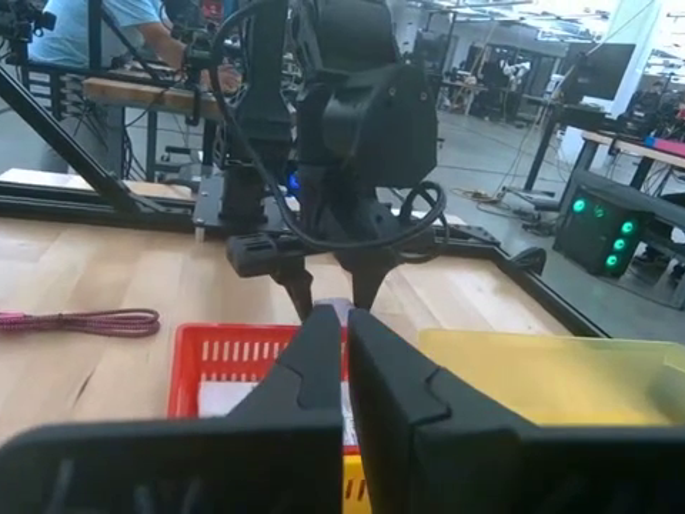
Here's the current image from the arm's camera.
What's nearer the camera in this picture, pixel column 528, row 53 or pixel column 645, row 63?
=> Pixel column 645, row 63
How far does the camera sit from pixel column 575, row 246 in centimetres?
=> 340 centimetres
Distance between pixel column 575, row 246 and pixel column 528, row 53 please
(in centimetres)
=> 209 centimetres
